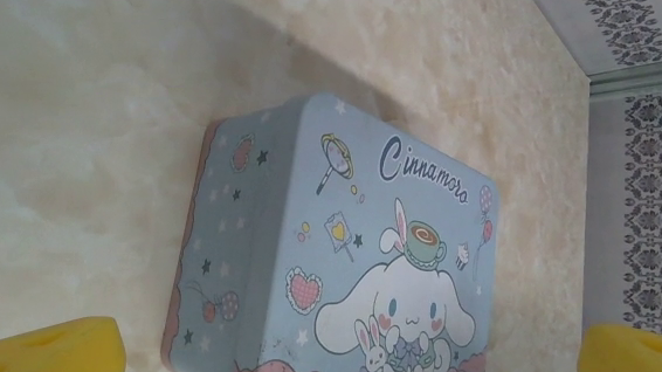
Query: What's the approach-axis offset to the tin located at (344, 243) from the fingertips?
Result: About 9.0 centimeters, forward only.
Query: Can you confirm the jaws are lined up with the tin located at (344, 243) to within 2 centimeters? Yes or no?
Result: no
